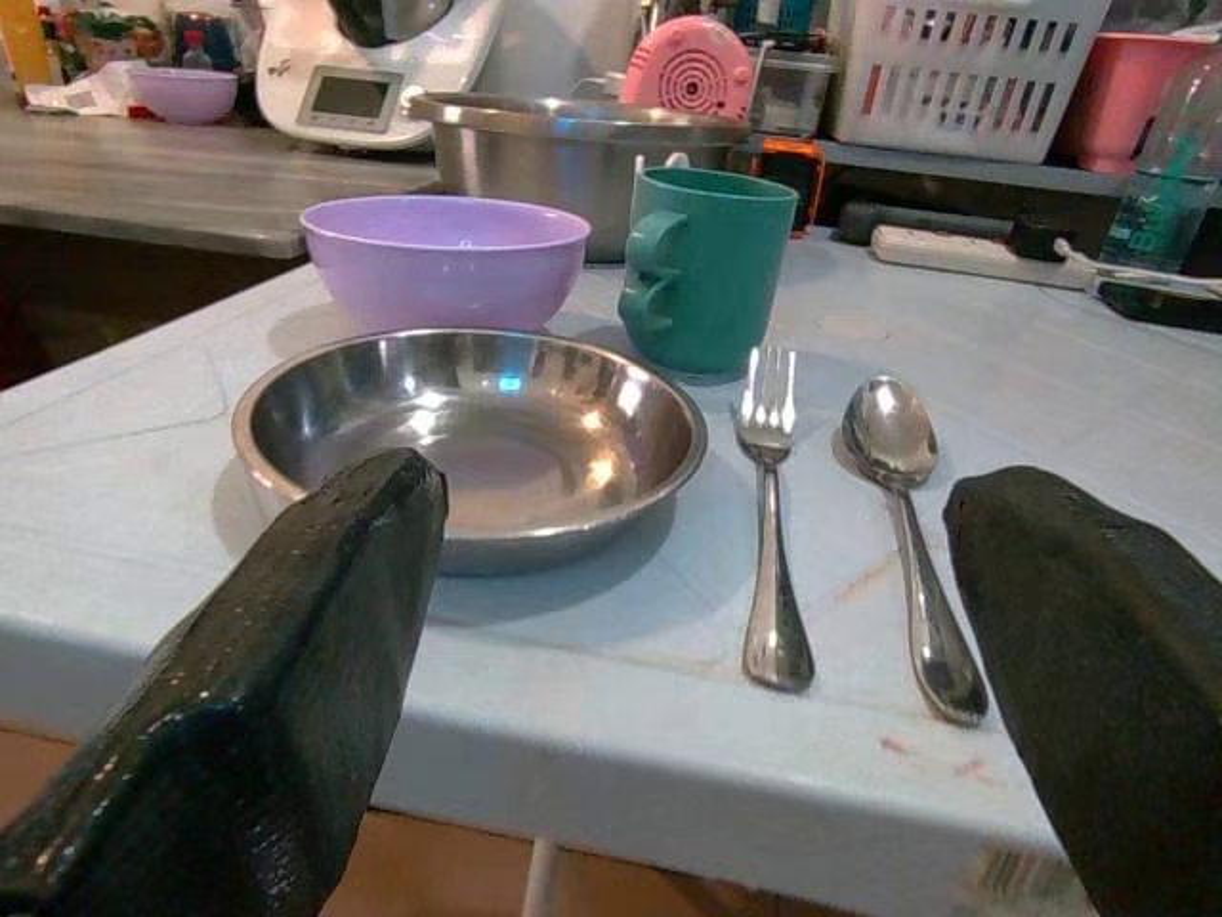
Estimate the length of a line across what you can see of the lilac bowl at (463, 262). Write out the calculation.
Actual size ~ 12.3 cm
Endpoints: (316, 264), (581, 261)
Apparent size = sqrt((581 - 316)**2 + (264 - 261)**2) = 265 px
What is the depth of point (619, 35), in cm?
96.6
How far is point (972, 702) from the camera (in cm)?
20.5
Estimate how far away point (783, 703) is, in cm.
20.1
